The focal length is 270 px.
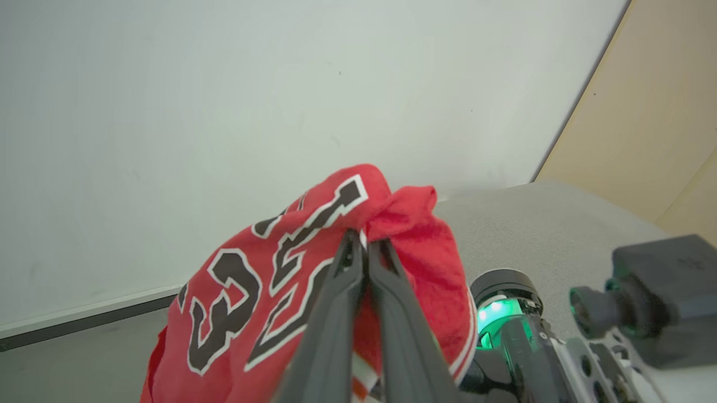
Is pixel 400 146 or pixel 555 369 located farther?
pixel 400 146

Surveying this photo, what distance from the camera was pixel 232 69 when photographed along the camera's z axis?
1.653 feet

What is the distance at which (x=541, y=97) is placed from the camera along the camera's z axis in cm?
117.8

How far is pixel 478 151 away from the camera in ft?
3.67

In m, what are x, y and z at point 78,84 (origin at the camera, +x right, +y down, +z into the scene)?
(-0.432, -0.200, 0.396)

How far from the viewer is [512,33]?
0.86 metres

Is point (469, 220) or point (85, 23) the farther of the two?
point (469, 220)

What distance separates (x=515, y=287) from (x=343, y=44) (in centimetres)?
60.7

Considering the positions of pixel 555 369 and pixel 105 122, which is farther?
pixel 105 122

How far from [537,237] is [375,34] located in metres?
0.60

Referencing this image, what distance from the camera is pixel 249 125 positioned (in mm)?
574

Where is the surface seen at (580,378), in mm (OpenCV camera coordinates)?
(96, 71, 113)

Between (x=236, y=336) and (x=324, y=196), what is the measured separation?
7.2 cm

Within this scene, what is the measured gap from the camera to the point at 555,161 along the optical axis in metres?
1.45

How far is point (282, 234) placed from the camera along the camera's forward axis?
12.1 cm

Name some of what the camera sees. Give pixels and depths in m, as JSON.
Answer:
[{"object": "clothing", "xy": [313, 223], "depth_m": 0.110}]

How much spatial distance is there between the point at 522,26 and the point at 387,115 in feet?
1.92

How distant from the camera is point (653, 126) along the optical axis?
108.7 cm
